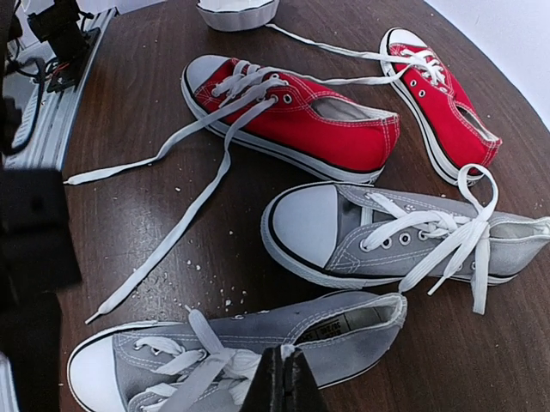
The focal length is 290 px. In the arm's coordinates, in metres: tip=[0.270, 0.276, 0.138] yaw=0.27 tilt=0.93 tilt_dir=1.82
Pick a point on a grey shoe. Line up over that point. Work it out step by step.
Grey shoe: at (142, 366)
Going straight down, the gripper lands at: (281, 356)
Gap right in the picture ≈ -0.090 m
Gap up in the picture ≈ -0.013 m
Picture right, in the arm's axes = (cos(yaw), sin(yaw)) = (cos(0.27), sin(0.27)) = (0.964, 0.267)
Picture up, in the arm's axes = (-sin(yaw), cos(yaw)) = (-0.267, 0.964)
Move = gap right · picture right + gap up · picture up = -0.090 · (0.964, 0.267) + (-0.013) · (-0.267, 0.964) = (-0.083, -0.037) m
Goal = tip + move = (0.270, 0.276) + (-0.083, -0.037) = (0.187, 0.239) m
Distance to move = √((-0.083)² + (-0.037)²) = 0.091 m
Lined up before moving (within 0.02 m)? 0.091 ≥ 0.02, so no
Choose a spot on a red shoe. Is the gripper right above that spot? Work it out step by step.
Red shoe: at (457, 139)
Going straight down, the gripper lands at: (281, 356)
Gap right in the picture ≈ 0.173 m
Gap up in the picture ≈ 0.172 m
Picture right, in the arm's axes = (cos(yaw), sin(yaw)) = (cos(0.27), sin(0.27)) = (0.964, 0.267)
Picture up, in the arm's axes = (-sin(yaw), cos(yaw)) = (-0.267, 0.964)
Move = gap right · picture right + gap up · picture up = 0.173 · (0.964, 0.267) + 0.172 · (-0.267, 0.964) = (0.121, 0.212) m
Goal = tip + move = (0.270, 0.276) + (0.121, 0.212) = (0.391, 0.488) m
Distance to move = √(0.121² + 0.212²) = 0.244 m
Lined up (within 0.02 m)? 0.244 ≥ 0.02, so no
